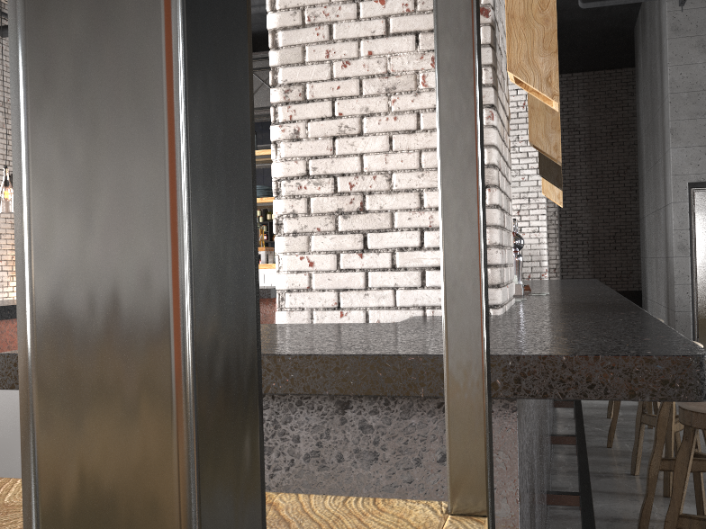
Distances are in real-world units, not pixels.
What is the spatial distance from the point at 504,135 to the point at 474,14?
2509 mm

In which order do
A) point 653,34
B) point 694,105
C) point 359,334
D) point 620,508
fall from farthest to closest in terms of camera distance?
1. point 653,34
2. point 694,105
3. point 620,508
4. point 359,334

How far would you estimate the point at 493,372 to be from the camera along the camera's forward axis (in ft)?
5.19

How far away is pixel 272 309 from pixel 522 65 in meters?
5.46

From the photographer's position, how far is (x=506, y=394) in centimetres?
158

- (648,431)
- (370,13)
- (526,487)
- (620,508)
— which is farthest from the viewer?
(648,431)

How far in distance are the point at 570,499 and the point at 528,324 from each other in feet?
4.90

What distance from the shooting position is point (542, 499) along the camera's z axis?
9.80 feet

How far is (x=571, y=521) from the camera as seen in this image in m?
3.87

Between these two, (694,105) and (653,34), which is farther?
(653,34)

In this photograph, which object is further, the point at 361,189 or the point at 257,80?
the point at 257,80

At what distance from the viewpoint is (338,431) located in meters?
1.78

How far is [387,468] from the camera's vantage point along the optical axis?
1740 mm

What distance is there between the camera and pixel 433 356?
1613 mm

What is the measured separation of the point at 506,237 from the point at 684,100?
23.2 ft

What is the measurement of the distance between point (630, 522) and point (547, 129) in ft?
6.34

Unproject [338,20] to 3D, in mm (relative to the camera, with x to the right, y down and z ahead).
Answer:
(-54, -878, 2866)

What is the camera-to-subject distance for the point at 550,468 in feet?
14.2

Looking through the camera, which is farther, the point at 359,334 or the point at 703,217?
the point at 703,217

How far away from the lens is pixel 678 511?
2774 mm

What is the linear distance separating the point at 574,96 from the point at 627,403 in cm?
1050

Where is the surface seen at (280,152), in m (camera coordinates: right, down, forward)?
(-0.27, -0.41, 2.93)

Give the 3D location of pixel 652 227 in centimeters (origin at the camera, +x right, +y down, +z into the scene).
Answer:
(421, -53, 1134)
